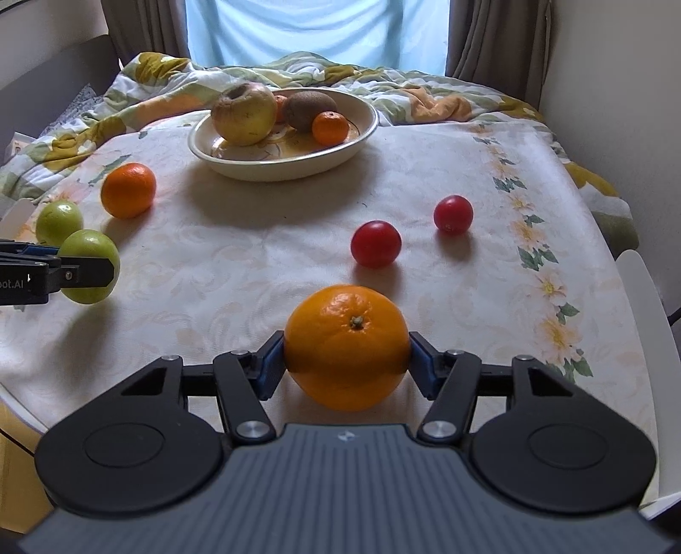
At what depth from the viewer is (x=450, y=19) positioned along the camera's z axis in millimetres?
1008

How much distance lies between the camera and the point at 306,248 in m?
0.22

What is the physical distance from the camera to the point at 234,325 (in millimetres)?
178

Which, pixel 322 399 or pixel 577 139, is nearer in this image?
pixel 322 399

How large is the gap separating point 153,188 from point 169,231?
0.05 metres

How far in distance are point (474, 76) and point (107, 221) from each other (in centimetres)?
142.5

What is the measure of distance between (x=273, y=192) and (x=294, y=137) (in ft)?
0.30

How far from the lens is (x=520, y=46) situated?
95.9 cm

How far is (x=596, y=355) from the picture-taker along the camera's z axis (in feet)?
0.50

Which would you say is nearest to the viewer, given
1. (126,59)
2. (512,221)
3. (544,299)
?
(544,299)

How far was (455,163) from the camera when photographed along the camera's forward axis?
11.75 inches

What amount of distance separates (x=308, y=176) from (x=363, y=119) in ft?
0.35

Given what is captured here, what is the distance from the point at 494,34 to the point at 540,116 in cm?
44.2

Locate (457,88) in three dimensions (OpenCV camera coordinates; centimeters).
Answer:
(41.3, -63.4, 98.4)

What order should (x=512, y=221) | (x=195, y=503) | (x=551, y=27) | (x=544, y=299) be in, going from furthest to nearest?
1. (x=551, y=27)
2. (x=512, y=221)
3. (x=544, y=299)
4. (x=195, y=503)

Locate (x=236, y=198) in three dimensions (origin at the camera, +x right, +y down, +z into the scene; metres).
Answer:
(-0.092, -0.054, 0.258)

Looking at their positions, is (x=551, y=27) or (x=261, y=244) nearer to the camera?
(x=261, y=244)

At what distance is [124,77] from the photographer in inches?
32.75

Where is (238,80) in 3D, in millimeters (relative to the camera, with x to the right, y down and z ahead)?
(-332, -569, 843)

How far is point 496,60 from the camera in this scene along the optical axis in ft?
3.45

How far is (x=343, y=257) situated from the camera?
0.21 metres

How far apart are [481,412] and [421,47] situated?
1.56 m

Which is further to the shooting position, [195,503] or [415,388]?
[415,388]
